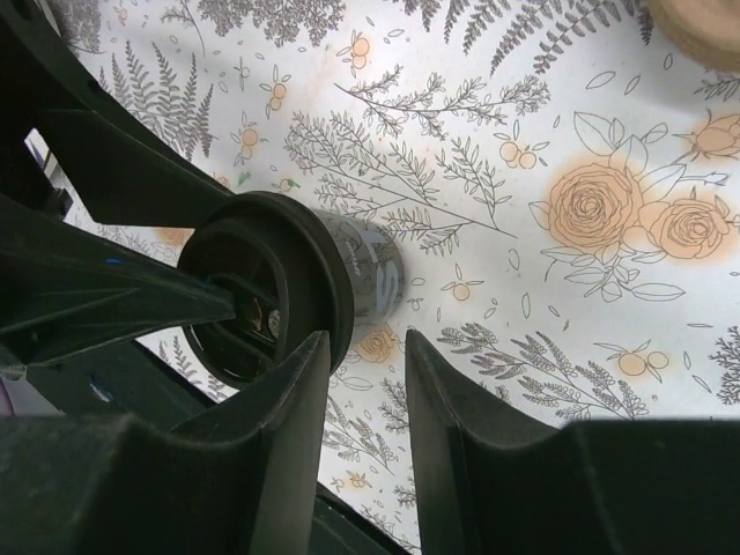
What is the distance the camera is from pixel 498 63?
225 millimetres

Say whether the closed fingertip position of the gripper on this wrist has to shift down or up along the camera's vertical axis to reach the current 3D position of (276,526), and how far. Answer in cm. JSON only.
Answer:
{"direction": "down", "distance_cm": 1.8}

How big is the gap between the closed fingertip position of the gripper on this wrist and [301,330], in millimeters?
30

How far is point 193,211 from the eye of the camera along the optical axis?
0.690 ft

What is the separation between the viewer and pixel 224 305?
17.9 centimetres

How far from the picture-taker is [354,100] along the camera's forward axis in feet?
0.87

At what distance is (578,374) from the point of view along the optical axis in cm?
22.7

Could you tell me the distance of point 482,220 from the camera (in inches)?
9.43

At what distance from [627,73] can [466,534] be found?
21.4cm

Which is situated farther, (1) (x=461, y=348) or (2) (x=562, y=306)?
(1) (x=461, y=348)

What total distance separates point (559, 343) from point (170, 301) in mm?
183

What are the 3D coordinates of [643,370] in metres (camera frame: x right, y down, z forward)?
(0.130, 0.042, 0.214)

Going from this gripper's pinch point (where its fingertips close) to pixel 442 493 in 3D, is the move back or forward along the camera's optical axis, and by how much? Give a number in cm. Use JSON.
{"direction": "back", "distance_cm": 7.9}

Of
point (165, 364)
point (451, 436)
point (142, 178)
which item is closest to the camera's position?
point (451, 436)

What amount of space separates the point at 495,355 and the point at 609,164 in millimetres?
110

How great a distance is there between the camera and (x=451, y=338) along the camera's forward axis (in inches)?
10.08

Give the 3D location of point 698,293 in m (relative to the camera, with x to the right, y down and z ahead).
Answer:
(0.146, 0.005, 0.200)

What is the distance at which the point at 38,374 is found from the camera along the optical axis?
472 mm

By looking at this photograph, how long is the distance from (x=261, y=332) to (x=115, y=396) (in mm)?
311

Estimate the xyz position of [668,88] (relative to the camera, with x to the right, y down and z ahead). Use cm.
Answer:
(13.0, -8.4, 19.5)

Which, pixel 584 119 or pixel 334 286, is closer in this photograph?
pixel 334 286

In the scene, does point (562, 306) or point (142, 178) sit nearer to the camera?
point (142, 178)

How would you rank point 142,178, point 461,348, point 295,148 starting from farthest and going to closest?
point 295,148
point 461,348
point 142,178

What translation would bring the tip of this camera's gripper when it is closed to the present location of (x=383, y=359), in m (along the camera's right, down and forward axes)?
(0.009, 0.028, 0.129)

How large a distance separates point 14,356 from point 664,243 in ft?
0.88

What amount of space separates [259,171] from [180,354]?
0.16 m

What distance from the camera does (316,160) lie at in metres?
0.28
